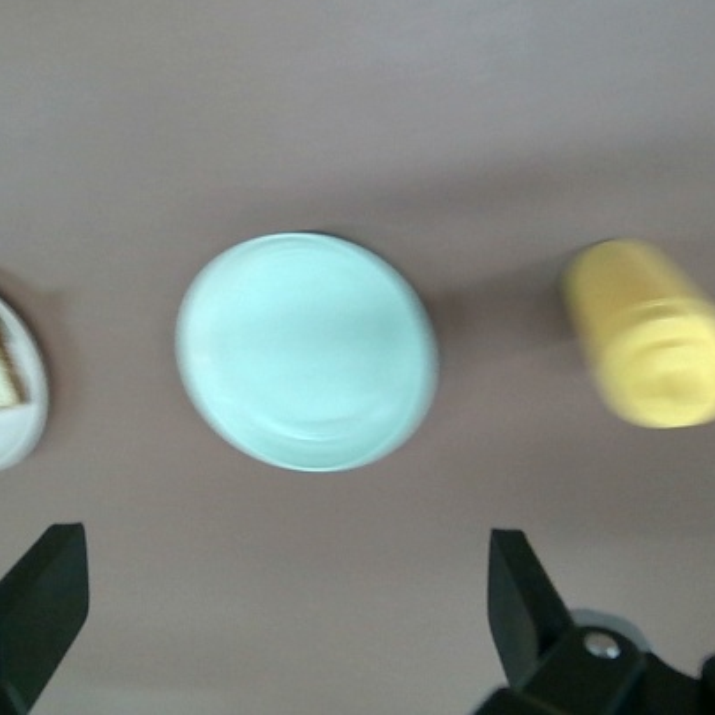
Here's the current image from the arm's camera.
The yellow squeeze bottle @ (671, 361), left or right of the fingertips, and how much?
right: 6.8 inches
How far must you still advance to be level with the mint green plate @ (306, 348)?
15.1 inches
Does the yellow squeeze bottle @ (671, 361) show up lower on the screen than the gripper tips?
no
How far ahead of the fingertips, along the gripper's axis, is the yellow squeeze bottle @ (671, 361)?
6.5 inches
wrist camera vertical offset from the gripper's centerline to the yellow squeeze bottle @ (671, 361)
up: 0.3 inches
